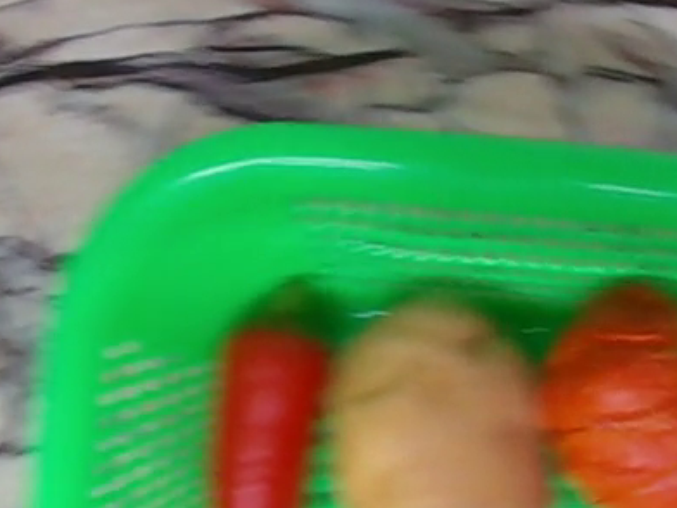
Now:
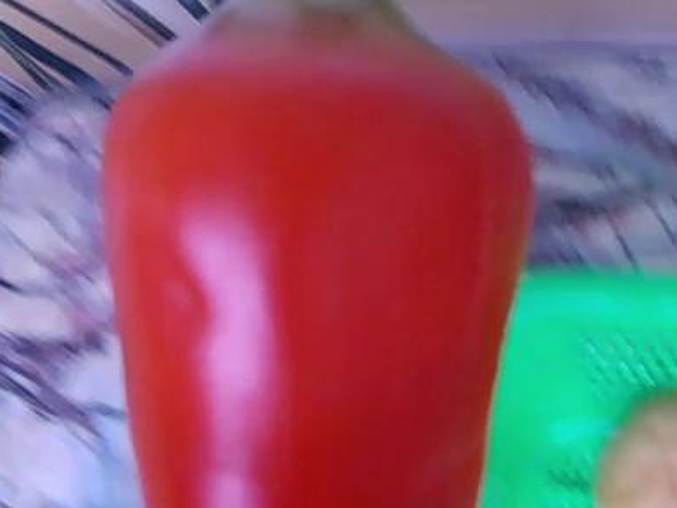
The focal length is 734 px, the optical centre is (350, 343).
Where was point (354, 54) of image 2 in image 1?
moved
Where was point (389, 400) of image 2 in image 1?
moved
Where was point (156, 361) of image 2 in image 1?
moved
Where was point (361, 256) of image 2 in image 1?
moved
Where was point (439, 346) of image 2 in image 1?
moved
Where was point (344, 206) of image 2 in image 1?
moved
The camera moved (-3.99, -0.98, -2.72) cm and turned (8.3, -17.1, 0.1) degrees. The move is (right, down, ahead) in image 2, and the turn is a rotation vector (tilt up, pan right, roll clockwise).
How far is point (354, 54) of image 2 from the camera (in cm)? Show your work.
Match in image 1: it moved, so can't triangulate
Depth by eye ≈ 5.2 cm
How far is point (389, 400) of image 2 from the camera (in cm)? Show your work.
Match in image 1: it moved, so can't triangulate
Depth by eye ≈ 5.5 cm
